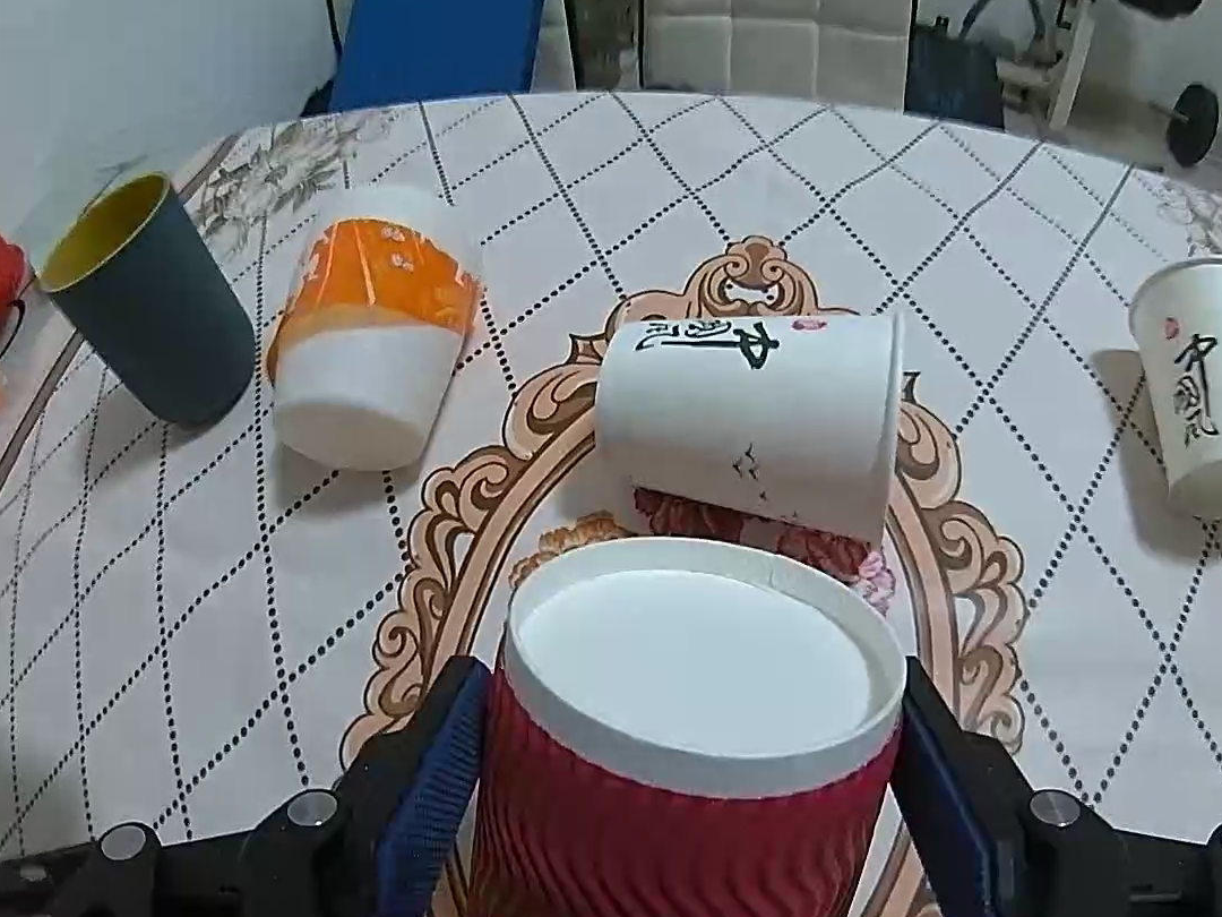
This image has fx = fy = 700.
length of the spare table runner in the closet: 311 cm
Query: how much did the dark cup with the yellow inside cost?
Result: i can't tell its price from the photo.
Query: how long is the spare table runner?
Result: the spare table runner is 311 cm long.
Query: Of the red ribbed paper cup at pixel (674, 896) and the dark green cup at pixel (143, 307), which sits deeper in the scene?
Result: For the red ribbed paper cup at pixel (674, 896) versus the dark green cup at pixel (143, 307), the deeper object is the dark green cup.
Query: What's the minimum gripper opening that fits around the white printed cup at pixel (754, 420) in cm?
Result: Width-wise, the white printed cup at pixel (754, 420) comes in at 5.8 cm.
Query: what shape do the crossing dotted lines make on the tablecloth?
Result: they make diamond shapes.
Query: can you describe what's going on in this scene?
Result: a gripper is holding a red ribbed cup with a white base over a table covered in a patterned cloth. several other cups are spread around the table, including a dark one with a yellow inside, an orange and white one, and white ones with black writing. there's a blue panel and some pale cushioned furniture in the background.
